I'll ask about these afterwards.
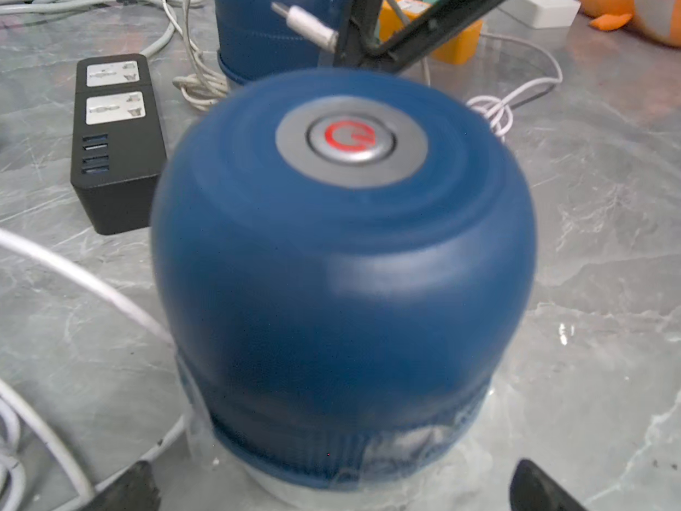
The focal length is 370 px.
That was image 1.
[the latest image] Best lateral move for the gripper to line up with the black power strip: left.
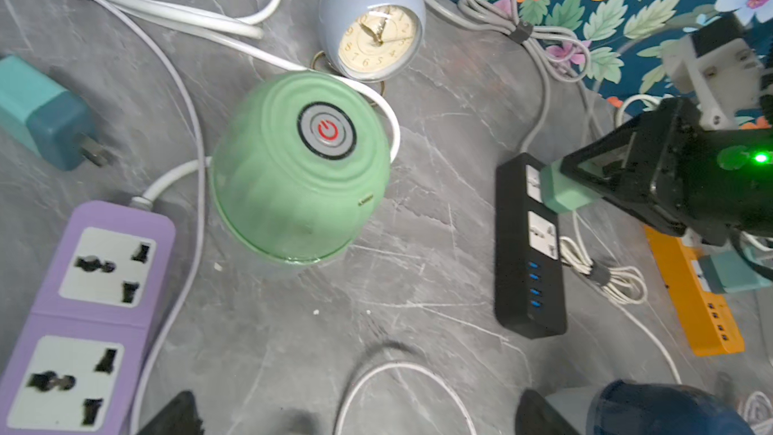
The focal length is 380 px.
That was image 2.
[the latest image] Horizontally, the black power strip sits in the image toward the right.
